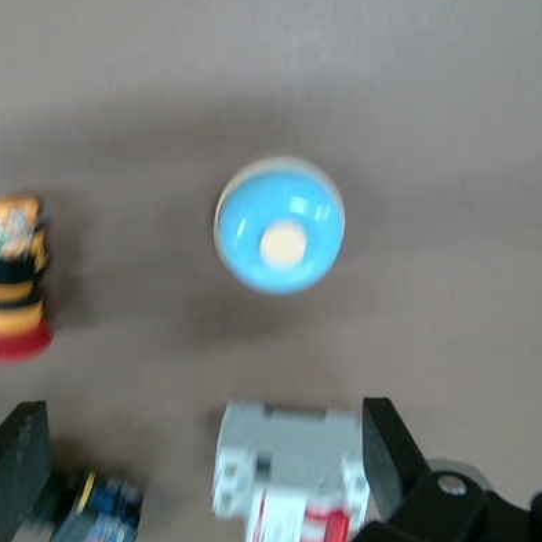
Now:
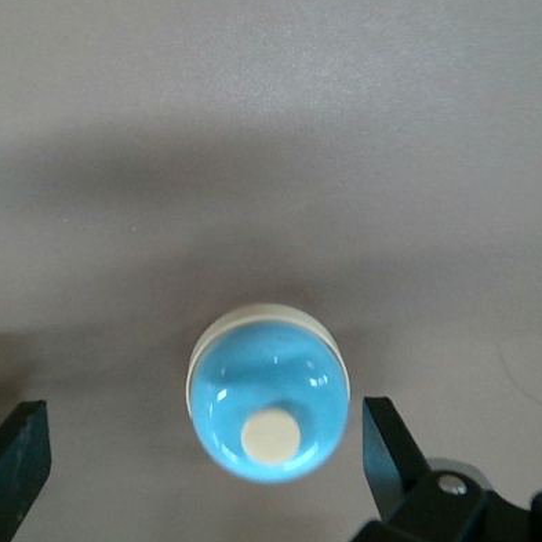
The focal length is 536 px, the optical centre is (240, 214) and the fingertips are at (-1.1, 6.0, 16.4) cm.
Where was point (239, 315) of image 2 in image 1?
[256, 169]
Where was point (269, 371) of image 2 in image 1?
[280, 202]
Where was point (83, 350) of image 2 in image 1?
[131, 200]
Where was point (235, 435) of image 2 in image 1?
[254, 248]
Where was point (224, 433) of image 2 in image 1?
[246, 249]
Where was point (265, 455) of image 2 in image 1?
[278, 262]
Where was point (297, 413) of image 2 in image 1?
[302, 227]
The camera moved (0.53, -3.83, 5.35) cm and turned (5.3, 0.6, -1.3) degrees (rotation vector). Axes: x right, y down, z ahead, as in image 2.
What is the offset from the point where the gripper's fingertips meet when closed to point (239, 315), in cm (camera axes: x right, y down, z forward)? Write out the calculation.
In image 1: (256, 169)
Lens distortion: small
Without the rotation = (256, 169) rotated by (-5.3, -0.6, 1.3) degrees = (251, 219)
Disparity in y = 219 - 315 = -96 px
Pixels from centre = 219 - 214 = 5 px
Depth = (focal length * move down - pixels from centre * move ahead) / disparity = (536 * (-3.83) - 5 * 5.35) / (-96) = (-2052.88 - 26.75) / (-96) = -2079.63 / (-96) = 21.7 cm
Right of the camera = (x - centre x) * depth / focal length = (239 - 240) * 21.7 / 536 = 0.0 cm
Down from the camera = (y - centre y) * depth / focal length = (315 - 214) * 21.7 / 536 = 4.1 cm
From the fingertips = (right, down, depth) - fingertips = (0.0, 4.1, 21.7) - (-1.1, 6.0, 16.4) = (1.1, -1.9, 5.3) cm
Is that point where the fingertips would close? no
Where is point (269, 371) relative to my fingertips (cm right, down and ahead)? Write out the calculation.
In image 1: (280, 202)
Lens distortion: small
Without the rotation = (280, 202) rotated by (-5.3, -0.6, 1.3) degrees = (274, 252)
Disparity in y = 252 - 371 = -119 px
Pixels from centre = 252 - 214 = 38 px
Depth = (focal length * move down - pixels from centre * move ahead) / disparity = (536 * (-3.83) - 38 * 5.35) / (-119) = (-2052.88 - 203.3) / (-119) = -2256.18 / (-119) = 19.0 cm
Right of the camera = (x - centre x) * depth / focal length = (269 - 240) * 19.0 / 536 = 1.0 cm
Down from the camera = (y - centre y) * depth / focal length = (371 - 214) * 19.0 / 536 = 5.6 cm
From the fingertips = (right, down, depth) - fingertips = (1.0, 5.6, 19.0) - (-1.1, 6.0, 16.4) = (2.1, -0.4, 2.6) cm
Is that point where the fingertips would close? no
